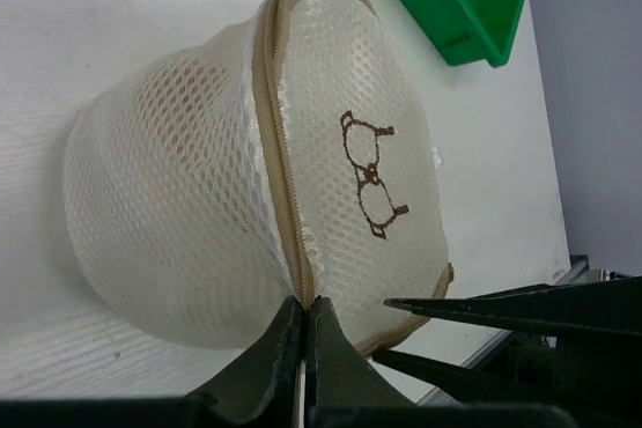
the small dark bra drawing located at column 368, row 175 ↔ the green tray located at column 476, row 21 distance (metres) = 0.328
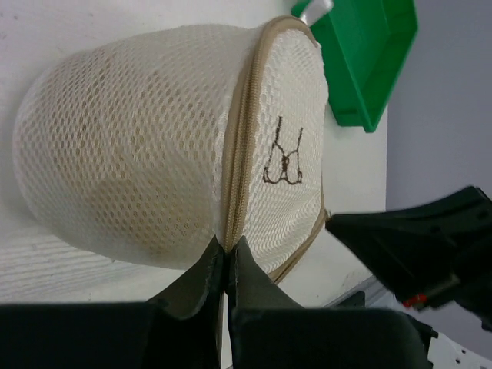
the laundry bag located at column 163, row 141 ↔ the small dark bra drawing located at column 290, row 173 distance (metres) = 0.083
